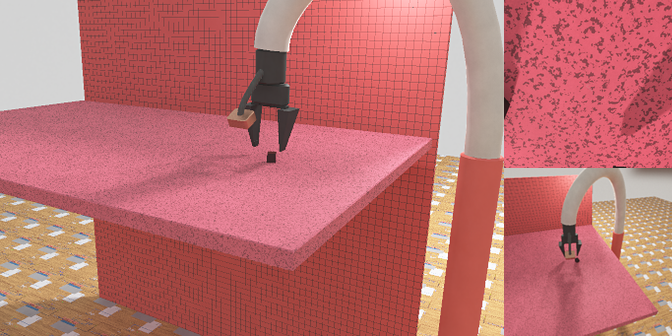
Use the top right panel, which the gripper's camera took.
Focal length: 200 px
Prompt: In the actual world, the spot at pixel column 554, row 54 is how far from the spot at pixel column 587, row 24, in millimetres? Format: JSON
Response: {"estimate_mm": 20}

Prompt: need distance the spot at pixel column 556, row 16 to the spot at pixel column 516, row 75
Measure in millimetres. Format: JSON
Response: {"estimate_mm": 34}

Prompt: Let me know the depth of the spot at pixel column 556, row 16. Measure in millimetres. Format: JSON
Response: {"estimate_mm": 83}

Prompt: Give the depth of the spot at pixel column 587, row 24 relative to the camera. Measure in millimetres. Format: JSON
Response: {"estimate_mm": 87}

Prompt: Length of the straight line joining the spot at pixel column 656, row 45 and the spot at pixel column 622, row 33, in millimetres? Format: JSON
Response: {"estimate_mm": 17}

